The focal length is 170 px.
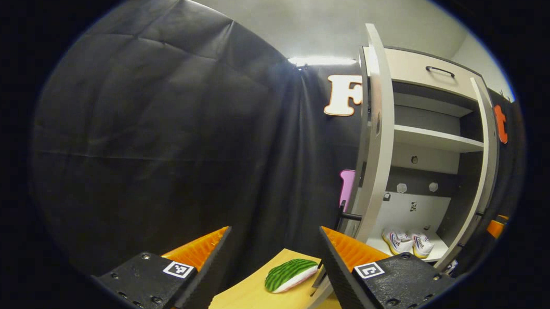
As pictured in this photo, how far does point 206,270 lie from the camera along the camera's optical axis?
65mm

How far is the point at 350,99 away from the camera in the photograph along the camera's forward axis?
0.992 metres

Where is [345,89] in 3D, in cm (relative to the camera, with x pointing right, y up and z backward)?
(48.5, 51.5, -99.5)

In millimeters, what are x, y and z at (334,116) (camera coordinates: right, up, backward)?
(400, 293, -1053)

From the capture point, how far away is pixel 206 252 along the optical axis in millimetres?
88

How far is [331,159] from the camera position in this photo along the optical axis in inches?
42.17

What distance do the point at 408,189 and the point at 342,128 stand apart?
0.634 m

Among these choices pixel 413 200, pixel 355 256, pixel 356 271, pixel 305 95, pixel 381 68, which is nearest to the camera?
pixel 356 271

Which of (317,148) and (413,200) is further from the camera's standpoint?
(317,148)

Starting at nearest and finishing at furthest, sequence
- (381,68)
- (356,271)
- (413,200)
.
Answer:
1. (356,271)
2. (381,68)
3. (413,200)

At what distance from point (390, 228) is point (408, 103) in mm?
625

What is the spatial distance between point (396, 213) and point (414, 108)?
522 mm

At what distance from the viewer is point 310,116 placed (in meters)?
1.063

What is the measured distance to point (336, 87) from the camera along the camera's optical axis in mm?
1025

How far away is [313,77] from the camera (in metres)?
1.042

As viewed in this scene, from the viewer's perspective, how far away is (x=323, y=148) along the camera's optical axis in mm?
1093

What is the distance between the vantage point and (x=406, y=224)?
522mm

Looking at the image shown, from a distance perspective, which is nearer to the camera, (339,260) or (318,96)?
(339,260)

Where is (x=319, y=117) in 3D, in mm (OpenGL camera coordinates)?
(306, 293, -1090)

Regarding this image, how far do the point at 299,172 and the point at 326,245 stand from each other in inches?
36.46

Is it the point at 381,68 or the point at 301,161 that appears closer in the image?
the point at 381,68

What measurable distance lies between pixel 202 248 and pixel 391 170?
71.3cm

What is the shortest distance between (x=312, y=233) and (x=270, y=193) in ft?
1.979
